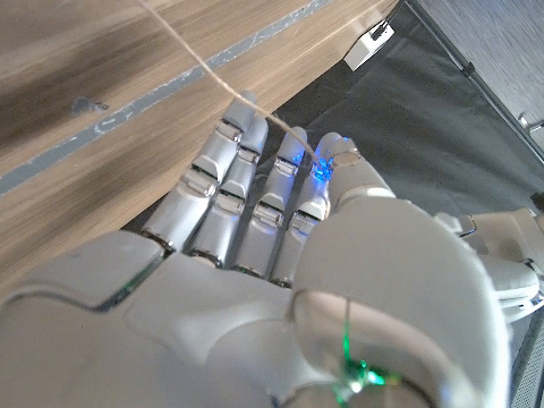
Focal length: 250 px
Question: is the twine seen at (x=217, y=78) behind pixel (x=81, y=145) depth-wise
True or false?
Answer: True

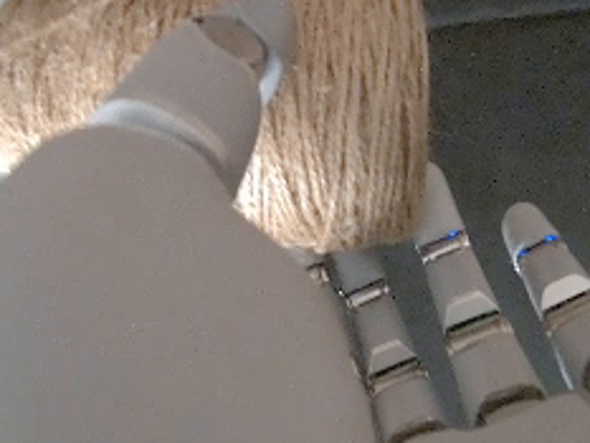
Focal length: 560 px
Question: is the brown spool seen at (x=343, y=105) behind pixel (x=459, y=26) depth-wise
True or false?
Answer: False

